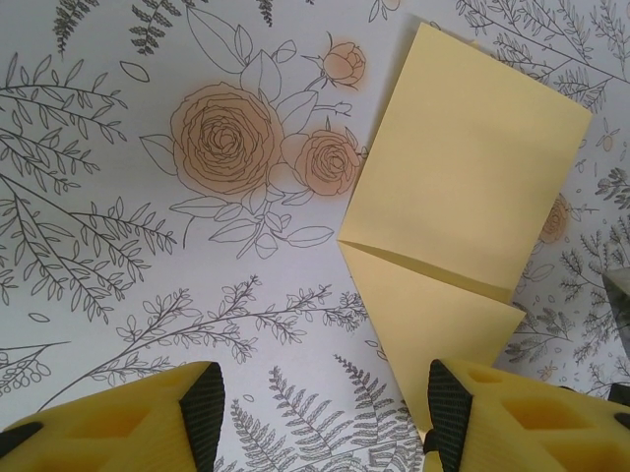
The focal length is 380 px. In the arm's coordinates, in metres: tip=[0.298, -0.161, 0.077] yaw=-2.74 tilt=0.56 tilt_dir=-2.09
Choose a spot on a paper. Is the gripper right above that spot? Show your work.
Paper: at (463, 167)
Going straight down, the gripper lands at: (251, 307)
Gap right in the picture ~ 0.102 m
Gap up in the picture ~ 0.054 m
Picture right, in the arm's axes = (cos(yaw), sin(yaw)) = (cos(-2.74), sin(-2.74)) = (-0.920, -0.391)
Picture up, in the arm's axes = (-sin(yaw), cos(yaw)) = (0.391, -0.920)
Move = gap right * picture right + gap up * picture up = 0.102 * (-0.920, -0.391) + 0.054 * (0.391, -0.920) = (-0.073, -0.090) m
Goal = tip + move = (0.298, -0.161) + (-0.073, -0.090) = (0.225, -0.251) m
Length of the move = sqrt((-0.073)**2 + (-0.090)**2) = 0.116 m
Lined up (within 0.02 m)? 0.116 >= 0.02, so no
